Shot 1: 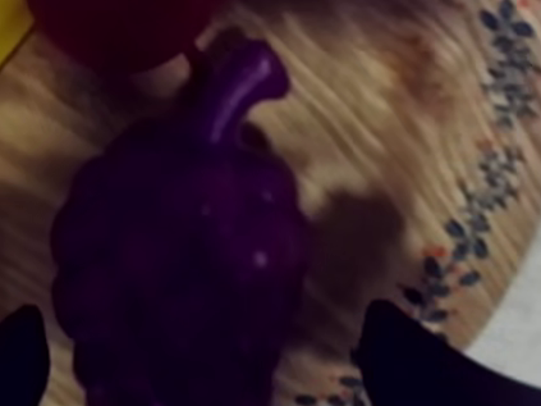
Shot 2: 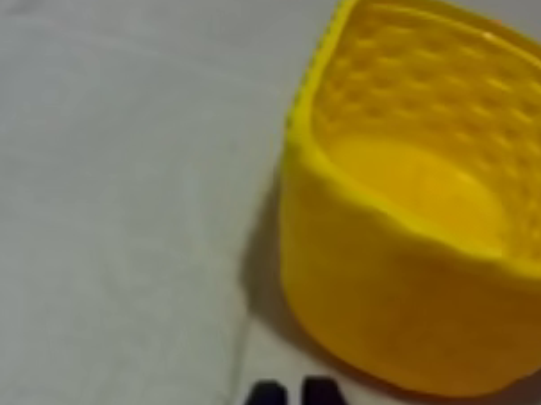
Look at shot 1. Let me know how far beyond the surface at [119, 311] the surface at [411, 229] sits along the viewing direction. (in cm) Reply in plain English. Around 3.8 cm deeper.
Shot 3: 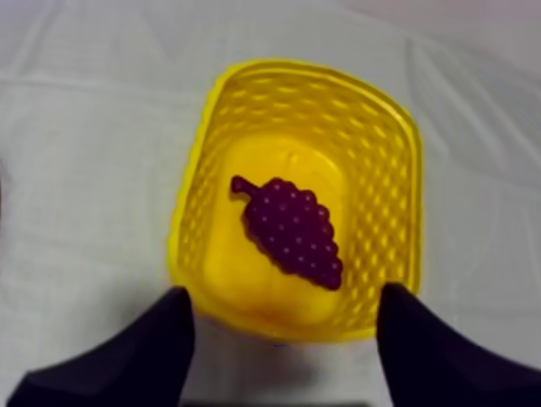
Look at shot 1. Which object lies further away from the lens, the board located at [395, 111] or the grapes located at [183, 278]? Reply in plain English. The board is the more distant one.
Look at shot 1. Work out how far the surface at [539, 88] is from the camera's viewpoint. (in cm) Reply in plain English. That's 12.4 cm.
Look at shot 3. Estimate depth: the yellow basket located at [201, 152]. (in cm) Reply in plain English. Close to 30.0 cm.
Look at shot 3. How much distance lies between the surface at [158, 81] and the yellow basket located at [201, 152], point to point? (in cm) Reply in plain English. I get 16.9 cm.
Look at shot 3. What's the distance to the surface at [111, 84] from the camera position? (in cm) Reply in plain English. I'd say 41.2 cm.
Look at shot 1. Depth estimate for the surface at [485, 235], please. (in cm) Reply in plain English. About 13.6 cm.
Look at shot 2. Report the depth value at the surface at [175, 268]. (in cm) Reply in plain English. 35.4 cm from the camera.
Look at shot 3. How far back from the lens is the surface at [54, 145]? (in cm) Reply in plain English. About 38.2 cm.
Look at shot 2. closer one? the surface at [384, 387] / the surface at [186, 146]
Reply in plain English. The surface at [384, 387] is the nearer one.
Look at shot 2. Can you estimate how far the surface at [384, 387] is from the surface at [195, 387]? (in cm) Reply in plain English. roughly 9.0 cm
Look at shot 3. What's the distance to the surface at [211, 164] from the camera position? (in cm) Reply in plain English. I'd estimate 35.1 cm.
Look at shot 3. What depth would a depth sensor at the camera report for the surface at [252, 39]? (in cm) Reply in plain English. That's 46.2 cm.
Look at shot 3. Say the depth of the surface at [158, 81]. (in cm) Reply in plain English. 42.3 cm, roughly.
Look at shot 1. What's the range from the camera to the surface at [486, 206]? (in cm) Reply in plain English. It's about 13.3 cm away.
